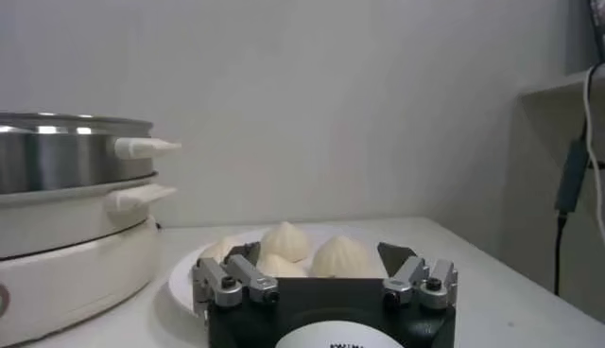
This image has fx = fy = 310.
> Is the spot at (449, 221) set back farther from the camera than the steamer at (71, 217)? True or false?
true
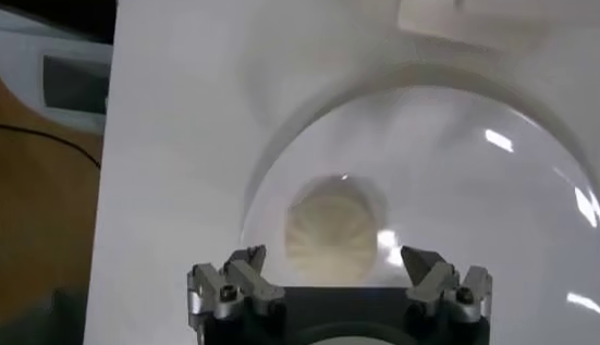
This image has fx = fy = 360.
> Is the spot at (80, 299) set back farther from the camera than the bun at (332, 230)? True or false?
true
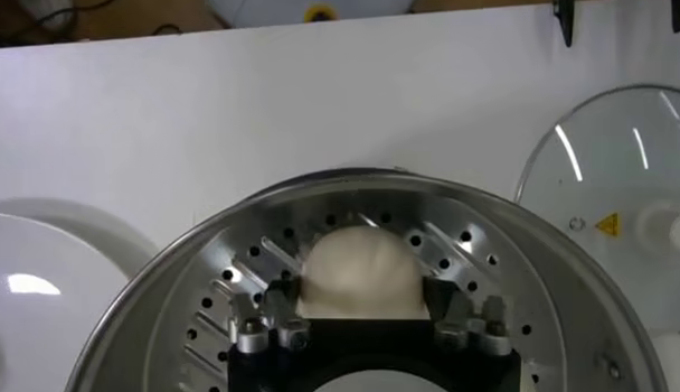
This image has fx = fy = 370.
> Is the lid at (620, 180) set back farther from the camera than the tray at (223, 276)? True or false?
true
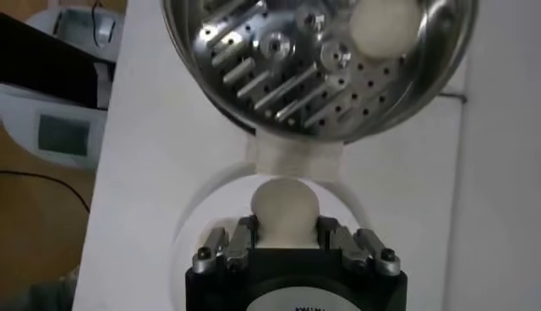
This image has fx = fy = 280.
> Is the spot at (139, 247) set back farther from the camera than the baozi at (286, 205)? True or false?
true
